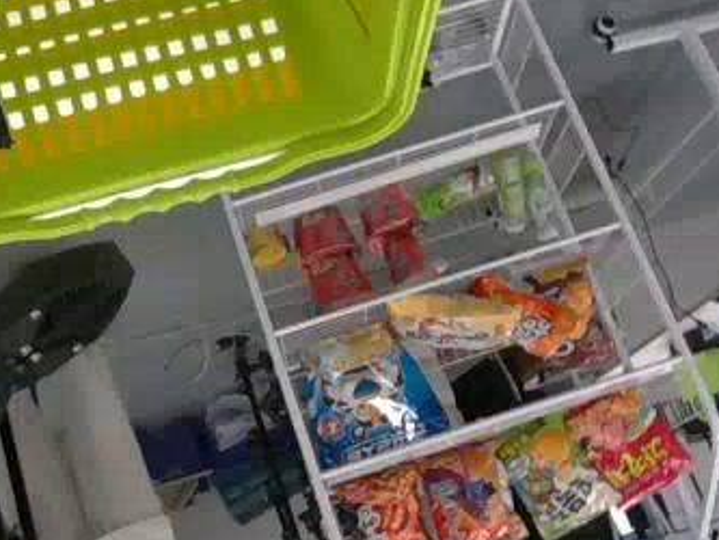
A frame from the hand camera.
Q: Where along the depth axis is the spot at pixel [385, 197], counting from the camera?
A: roughly 1.74 metres
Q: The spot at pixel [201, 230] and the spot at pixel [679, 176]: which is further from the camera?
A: the spot at pixel [679, 176]
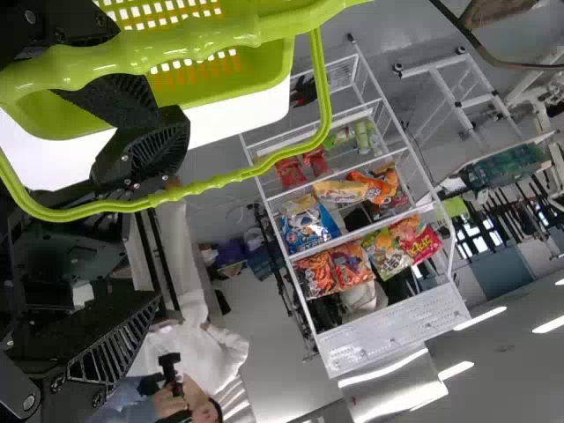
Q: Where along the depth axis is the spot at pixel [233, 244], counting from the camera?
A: roughly 4.24 metres
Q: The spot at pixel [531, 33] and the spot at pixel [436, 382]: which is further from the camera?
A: the spot at pixel [436, 382]
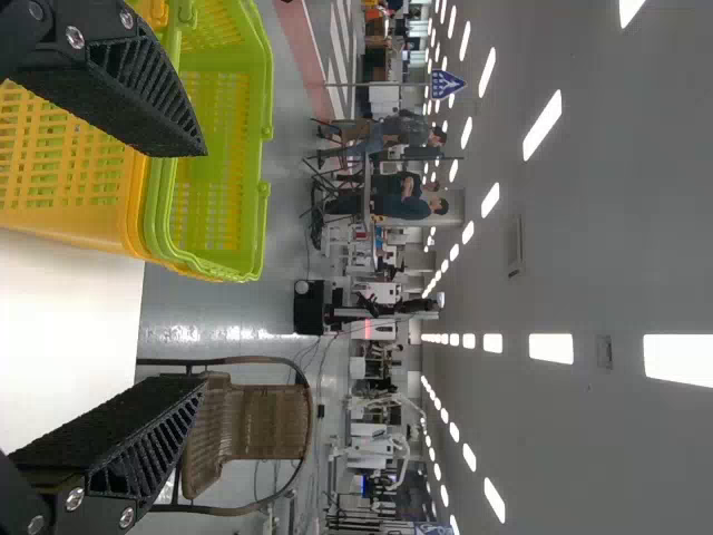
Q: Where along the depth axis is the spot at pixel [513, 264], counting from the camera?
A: roughly 5.66 metres
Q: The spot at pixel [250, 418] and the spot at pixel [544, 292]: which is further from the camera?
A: the spot at pixel [544, 292]
